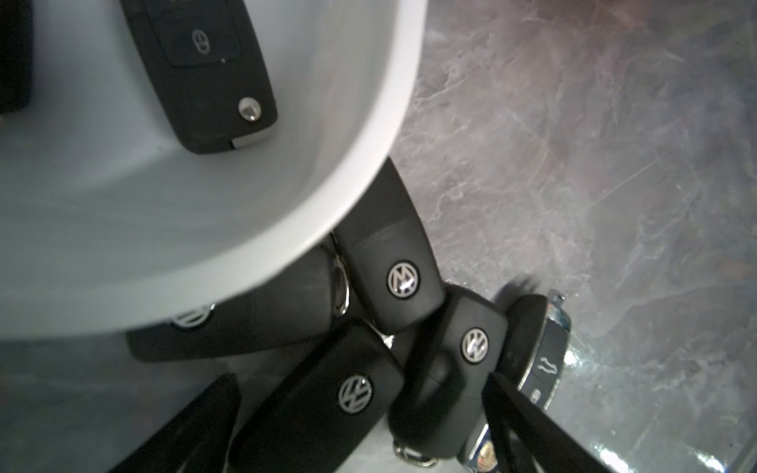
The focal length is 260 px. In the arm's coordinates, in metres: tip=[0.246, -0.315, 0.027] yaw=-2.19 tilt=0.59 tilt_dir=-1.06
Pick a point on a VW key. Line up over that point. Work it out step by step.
VW key: at (352, 392)
Going straight down, the gripper lands at: (366, 387)
Gap right in the picture ≈ -0.006 m
Gap up in the picture ≈ 0.000 m
Picture right, in the arm's axes = (cos(yaw), sin(yaw)) = (cos(-2.19), sin(-2.19)) = (-0.580, -0.814)
Picture up, in the arm's axes = (-sin(yaw), cos(yaw)) = (0.814, -0.580)
Move = gap right · picture right + gap up · picture up = -0.006 · (-0.580, -0.814) + 0.000 · (0.814, -0.580) = (0.003, 0.005) m
Goal = tip + move = (0.246, -0.315) + (0.003, 0.005) = (0.249, -0.310) m
Distance to move = √(0.003² + 0.005²) = 0.006 m
Lined up already (within 0.02 m)? 0.006 < 0.02, so yes
